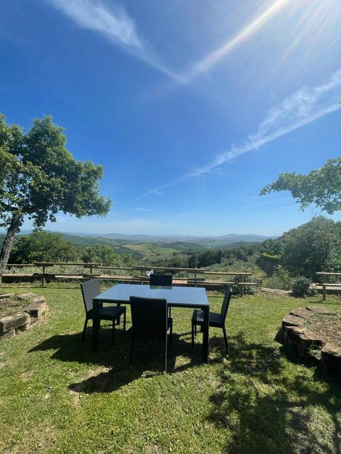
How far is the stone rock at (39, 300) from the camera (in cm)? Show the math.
Edge pixels: (30, 302), (45, 300)
Actual span ≈ 38.7 cm
Span in the image = √((45 − 30)² + (302 − 300)²) = 15 px
Focal length ≈ 200 px
Distance from the camera = focal length × actual span / span in the image = 200 × 38.7 / 15 = 516.0 cm
